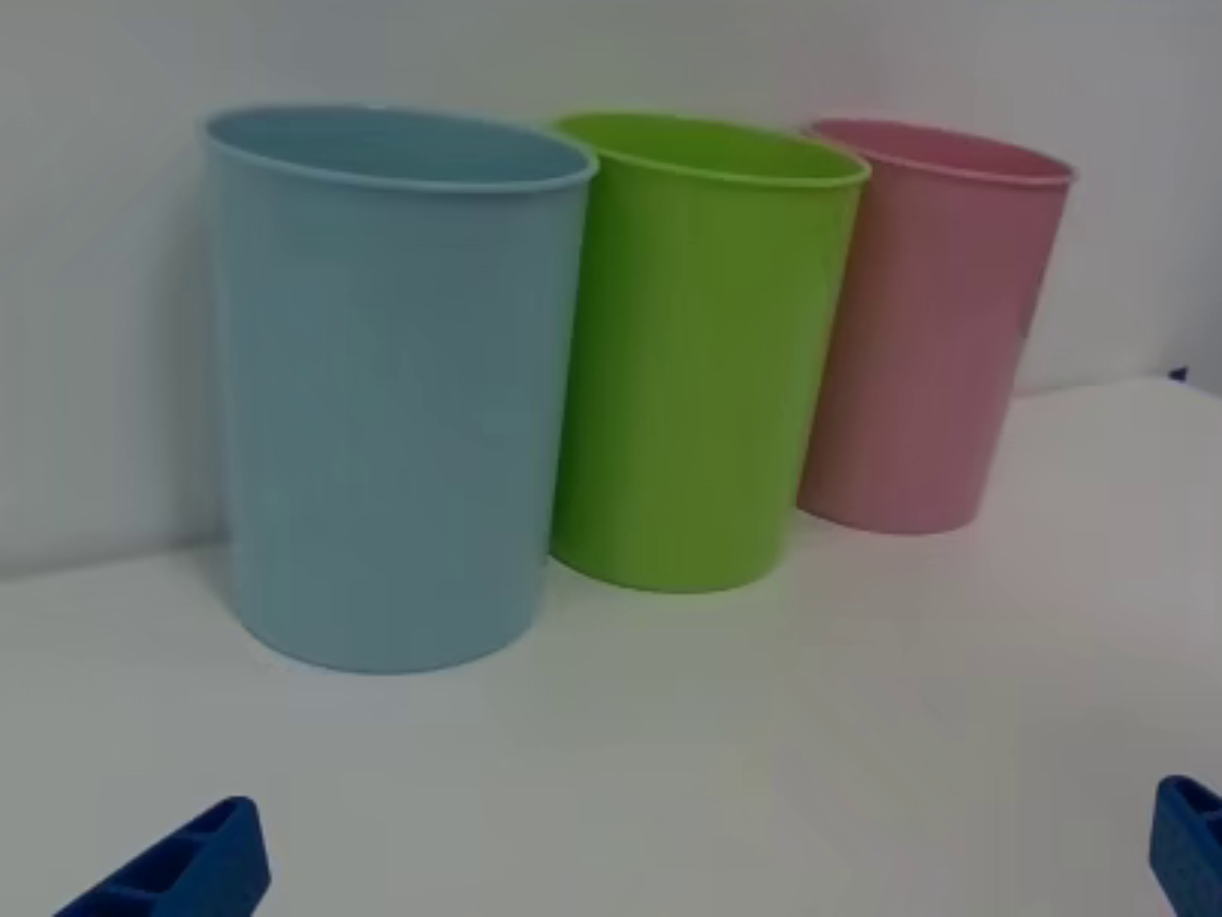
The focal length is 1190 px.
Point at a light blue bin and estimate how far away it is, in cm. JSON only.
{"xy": [393, 345], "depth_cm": 46.7}
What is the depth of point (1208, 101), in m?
0.978
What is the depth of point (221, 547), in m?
0.616
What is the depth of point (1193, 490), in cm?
86.9
